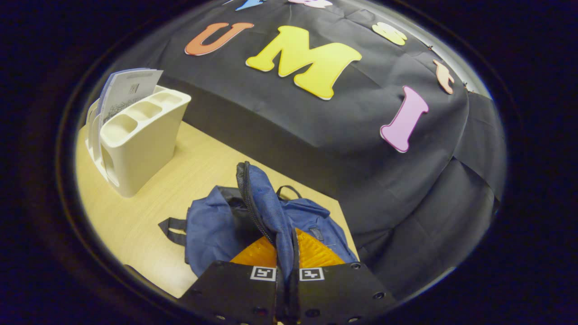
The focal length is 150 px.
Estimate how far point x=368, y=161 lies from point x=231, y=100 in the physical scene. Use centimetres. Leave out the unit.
57.7

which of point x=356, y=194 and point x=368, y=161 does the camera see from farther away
point x=356, y=194

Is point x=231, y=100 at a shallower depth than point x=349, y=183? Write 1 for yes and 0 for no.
1

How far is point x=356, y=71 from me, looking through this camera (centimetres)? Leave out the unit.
36.7

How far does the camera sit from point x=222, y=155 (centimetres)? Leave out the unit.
48.3

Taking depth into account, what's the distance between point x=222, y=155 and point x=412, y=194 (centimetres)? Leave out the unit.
85.3

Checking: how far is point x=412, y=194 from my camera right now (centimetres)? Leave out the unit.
51.9

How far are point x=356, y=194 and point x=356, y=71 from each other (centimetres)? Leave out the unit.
57.7

